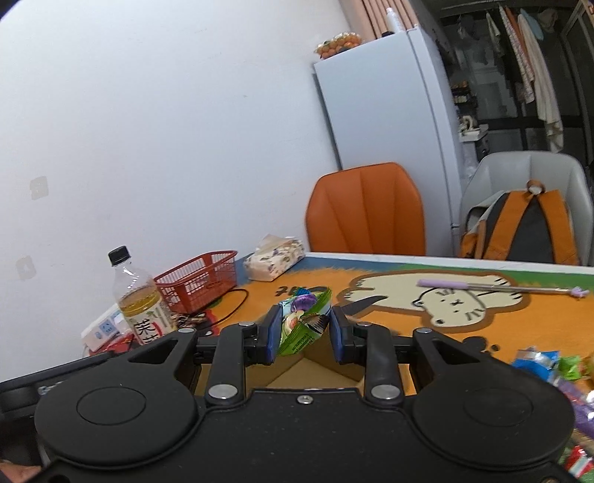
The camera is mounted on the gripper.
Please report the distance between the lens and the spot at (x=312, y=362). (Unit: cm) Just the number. 34.8
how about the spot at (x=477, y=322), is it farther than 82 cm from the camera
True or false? False
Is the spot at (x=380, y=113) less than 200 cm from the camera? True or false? True
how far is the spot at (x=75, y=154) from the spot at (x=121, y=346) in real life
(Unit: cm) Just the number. 50.6
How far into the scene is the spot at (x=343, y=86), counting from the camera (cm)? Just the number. 106.9
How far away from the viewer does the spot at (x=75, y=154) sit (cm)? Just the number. 51.6
